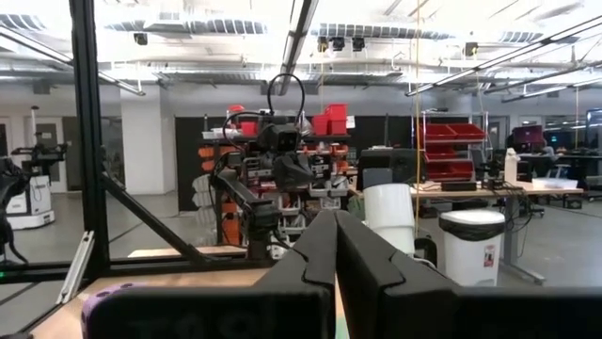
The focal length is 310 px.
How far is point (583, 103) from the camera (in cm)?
486.3
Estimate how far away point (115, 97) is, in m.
4.87
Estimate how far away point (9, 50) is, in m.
3.86
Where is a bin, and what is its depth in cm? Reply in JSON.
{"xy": [470, 239], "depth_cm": 209.2}
